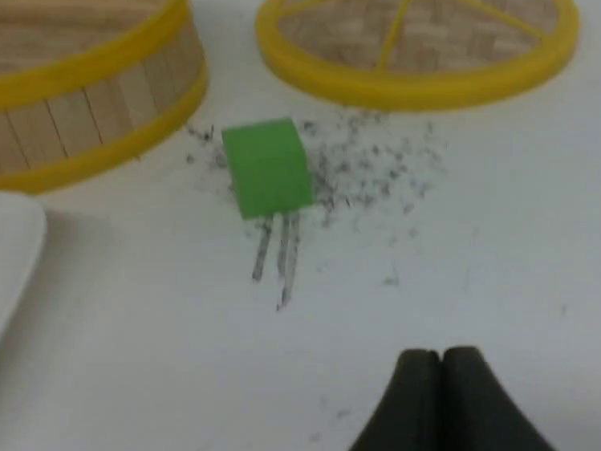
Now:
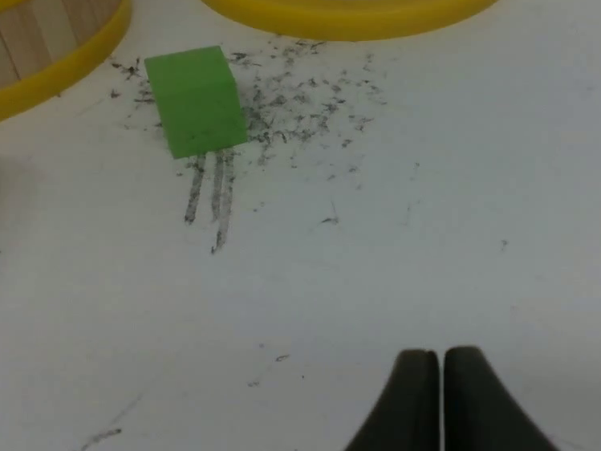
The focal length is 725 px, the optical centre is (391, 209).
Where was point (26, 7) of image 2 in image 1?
[115, 78]
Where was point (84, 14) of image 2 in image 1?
[166, 85]
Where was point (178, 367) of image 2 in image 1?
[242, 420]
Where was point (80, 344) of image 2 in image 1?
[150, 394]
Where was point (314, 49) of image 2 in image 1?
[377, 119]
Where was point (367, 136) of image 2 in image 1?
[427, 203]
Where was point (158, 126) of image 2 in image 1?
[230, 189]
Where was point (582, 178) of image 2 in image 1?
out of view
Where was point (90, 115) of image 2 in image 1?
[166, 178]
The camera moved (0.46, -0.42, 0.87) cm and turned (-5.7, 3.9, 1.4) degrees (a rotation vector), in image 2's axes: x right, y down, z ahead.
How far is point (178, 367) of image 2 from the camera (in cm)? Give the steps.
In image 1: (242, 420)
Lens distortion: small
With the camera's turn undone = (242, 420) rotated by (5.7, -3.9, -1.4) degrees = (198, 351)
Parallax in x = 198 − 178 = 20 px
Pixels from centre = 198 − 391 = -193 px
Depth = (focal length × move right − pixels from centre × move ahead) ÷ parallax = (725 × 0.46 − (-193) × 0.87) ÷ 20 = (333.5 − (-167.91)) ÷ 20 = 501.41 ÷ 20 = 25.1 cm
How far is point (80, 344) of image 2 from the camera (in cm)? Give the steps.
In image 1: (150, 394)
Lens distortion: small
With the camera's turn undone = (150, 394) rotated by (5.7, -3.9, -1.4) degrees = (103, 329)
Parallax in x = 103 − 80 = 23 px
Pixels from centre = 103 − 391 = -288 px
Depth = (focal length × move right − pixels from centre × move ahead) ÷ parallax = (725 × 0.46 − (-288) × 0.87) ÷ 23 = (333.5 − (-250.56)) ÷ 23 = 584.06 ÷ 23 = 25.4 cm
